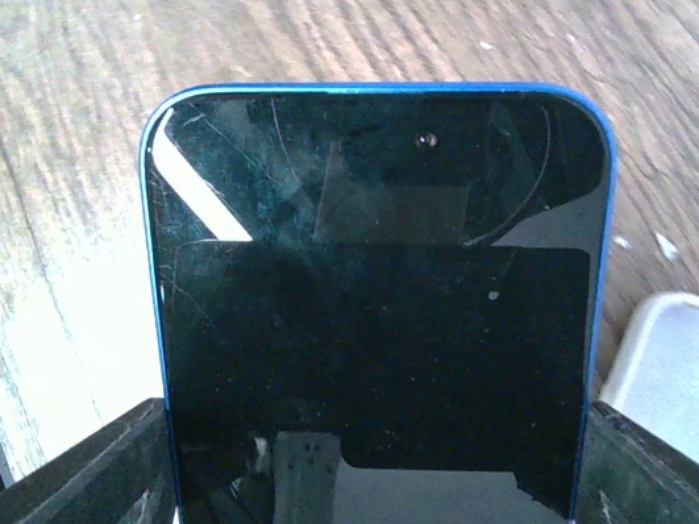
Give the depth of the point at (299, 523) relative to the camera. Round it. Around 9 centimetres
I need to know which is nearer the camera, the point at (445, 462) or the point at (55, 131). The point at (445, 462)
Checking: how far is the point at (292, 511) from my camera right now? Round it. Around 9 centimetres
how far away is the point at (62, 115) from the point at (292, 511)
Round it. Around 21 centimetres
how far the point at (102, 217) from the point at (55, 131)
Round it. Around 5 centimetres
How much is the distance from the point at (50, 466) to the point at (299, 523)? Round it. Around 4 centimetres
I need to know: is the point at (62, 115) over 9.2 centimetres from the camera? Yes
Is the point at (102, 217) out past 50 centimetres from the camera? No
